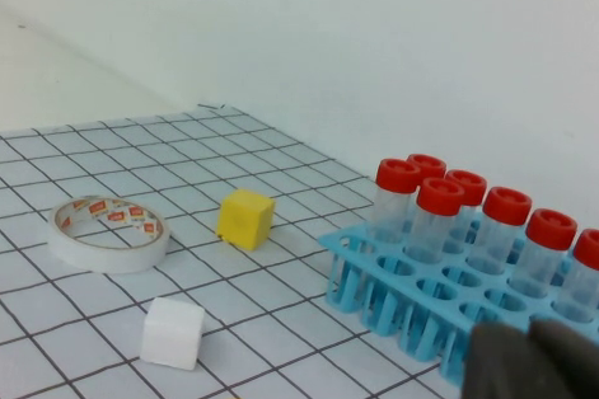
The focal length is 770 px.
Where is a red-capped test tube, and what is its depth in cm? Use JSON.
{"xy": [550, 230], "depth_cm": 49.4}
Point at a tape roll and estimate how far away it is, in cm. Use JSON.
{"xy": [80, 223], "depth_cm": 60.4}
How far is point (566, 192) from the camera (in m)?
0.675
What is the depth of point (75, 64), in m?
1.129
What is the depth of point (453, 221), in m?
0.553
